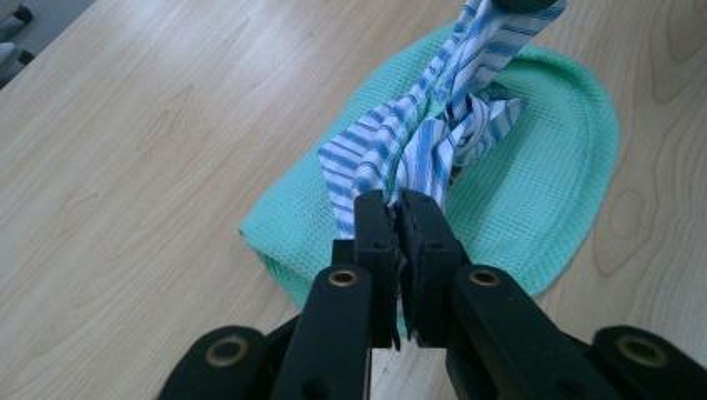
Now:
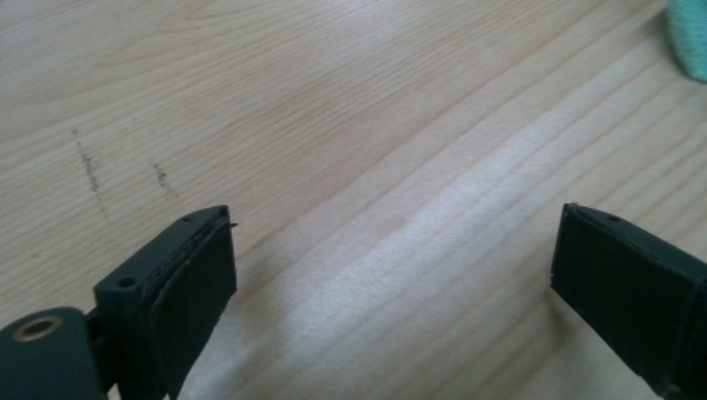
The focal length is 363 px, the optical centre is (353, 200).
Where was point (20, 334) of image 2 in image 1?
on the gripper
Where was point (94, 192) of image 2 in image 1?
out of view
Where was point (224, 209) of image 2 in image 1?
on the gripper
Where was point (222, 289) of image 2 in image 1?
on the gripper
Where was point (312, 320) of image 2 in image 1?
out of view
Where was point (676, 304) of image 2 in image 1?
on the gripper
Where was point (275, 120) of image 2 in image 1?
out of view
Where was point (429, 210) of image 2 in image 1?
out of view
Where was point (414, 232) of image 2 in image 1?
out of view
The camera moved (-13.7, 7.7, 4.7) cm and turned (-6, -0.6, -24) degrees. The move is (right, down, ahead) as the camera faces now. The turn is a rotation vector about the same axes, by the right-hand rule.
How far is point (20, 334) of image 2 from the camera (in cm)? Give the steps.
Same point in image 1: it moves with the camera, so can't triangulate
Estimated depth ≈ 5.4 cm
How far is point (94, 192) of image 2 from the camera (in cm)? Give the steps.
Same point in image 1: out of view, so can't triangulate
Estimated depth ≈ 12.3 cm
